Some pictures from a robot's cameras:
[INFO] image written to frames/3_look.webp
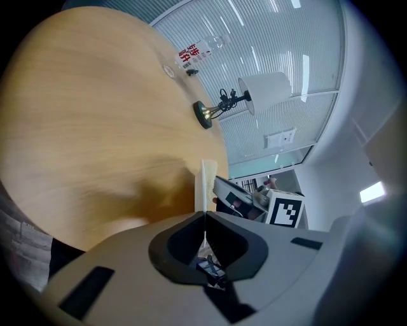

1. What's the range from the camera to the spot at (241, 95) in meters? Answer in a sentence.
I'd estimate 0.791 m.
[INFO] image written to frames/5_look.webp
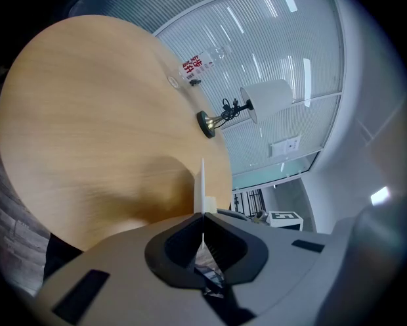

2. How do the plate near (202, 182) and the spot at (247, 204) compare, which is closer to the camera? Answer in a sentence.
The plate near (202, 182) is closer to the camera.
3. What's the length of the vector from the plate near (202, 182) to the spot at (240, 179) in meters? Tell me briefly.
About 2.303 m apart.
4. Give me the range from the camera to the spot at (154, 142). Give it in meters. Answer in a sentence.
I'd say 0.169 m.
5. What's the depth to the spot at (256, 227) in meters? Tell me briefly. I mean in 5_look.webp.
Somewhere near 0.070 m.
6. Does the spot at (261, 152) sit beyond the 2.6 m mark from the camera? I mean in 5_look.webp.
No.
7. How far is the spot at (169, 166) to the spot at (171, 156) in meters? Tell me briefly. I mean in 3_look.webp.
Somewhere around 0.026 m.
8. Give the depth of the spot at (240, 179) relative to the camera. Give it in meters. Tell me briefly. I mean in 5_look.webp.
Somewhere near 2.225 m.
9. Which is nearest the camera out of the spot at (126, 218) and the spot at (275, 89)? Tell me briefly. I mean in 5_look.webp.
Going with the spot at (126, 218).
